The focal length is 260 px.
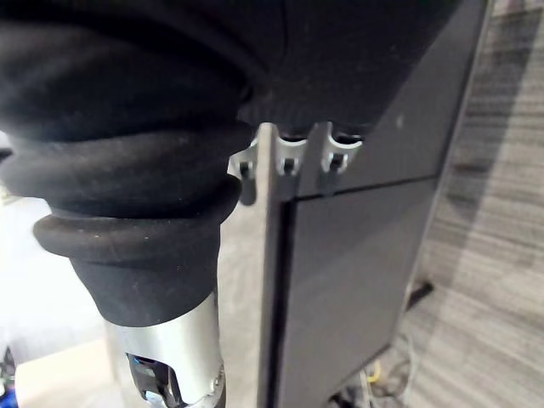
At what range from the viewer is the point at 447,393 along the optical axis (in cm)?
76.2

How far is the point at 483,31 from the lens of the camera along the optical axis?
0.498 meters

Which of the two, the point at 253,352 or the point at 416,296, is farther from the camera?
the point at 416,296

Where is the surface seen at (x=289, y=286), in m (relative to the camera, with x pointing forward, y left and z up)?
(0.343, -0.032, -0.098)

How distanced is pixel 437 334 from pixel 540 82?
2.183 feet

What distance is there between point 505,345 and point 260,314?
27.16 inches

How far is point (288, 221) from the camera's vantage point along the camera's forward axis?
0.303 m

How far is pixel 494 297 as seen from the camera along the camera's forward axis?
621mm

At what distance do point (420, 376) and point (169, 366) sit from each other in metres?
1.032

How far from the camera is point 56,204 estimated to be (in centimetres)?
5.2

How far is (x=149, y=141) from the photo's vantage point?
0.046 meters

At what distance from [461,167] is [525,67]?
22.2cm

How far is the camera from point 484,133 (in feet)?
1.889

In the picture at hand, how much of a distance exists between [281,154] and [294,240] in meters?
0.178

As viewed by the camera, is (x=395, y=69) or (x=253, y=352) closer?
(x=395, y=69)

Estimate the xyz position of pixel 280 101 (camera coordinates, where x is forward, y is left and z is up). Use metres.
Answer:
(0.072, -0.004, 0.031)

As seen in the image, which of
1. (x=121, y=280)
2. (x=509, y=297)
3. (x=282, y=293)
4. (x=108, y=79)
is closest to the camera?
(x=108, y=79)

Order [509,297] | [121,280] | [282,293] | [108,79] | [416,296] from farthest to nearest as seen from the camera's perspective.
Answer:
[416,296]
[509,297]
[282,293]
[121,280]
[108,79]

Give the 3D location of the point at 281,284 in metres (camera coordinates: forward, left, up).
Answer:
(0.335, -0.022, -0.092)

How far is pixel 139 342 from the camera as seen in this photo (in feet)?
0.233

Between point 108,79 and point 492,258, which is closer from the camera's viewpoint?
point 108,79

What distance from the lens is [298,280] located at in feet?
1.155

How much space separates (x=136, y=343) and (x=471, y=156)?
0.763 m
